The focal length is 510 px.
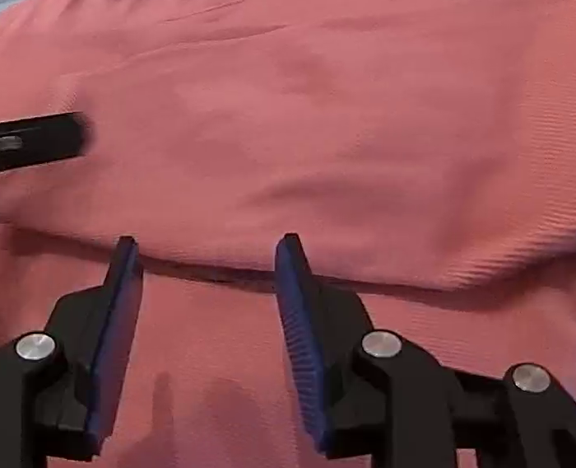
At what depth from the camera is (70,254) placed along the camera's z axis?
0.605ft

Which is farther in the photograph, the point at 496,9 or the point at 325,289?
the point at 496,9

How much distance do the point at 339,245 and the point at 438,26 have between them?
0.103 m

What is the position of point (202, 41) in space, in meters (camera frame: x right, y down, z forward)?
(-0.040, -0.091, 0.226)

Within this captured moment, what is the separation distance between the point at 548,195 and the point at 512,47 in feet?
0.223

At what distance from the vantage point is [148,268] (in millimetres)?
172

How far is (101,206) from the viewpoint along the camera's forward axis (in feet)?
0.628

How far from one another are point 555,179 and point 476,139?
3.1 cm

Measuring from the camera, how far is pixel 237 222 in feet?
0.569

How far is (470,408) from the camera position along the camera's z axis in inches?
3.13

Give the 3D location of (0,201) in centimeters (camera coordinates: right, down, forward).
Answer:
(-13.0, -1.0, 20.5)

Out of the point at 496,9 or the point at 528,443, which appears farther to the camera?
the point at 496,9

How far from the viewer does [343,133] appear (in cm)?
18.0

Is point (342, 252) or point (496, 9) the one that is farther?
point (496, 9)

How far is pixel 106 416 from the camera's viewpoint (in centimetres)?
8.1

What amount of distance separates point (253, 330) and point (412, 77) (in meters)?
0.109

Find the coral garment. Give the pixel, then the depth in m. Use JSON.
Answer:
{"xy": [342, 97], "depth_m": 0.188}

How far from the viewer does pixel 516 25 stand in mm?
178
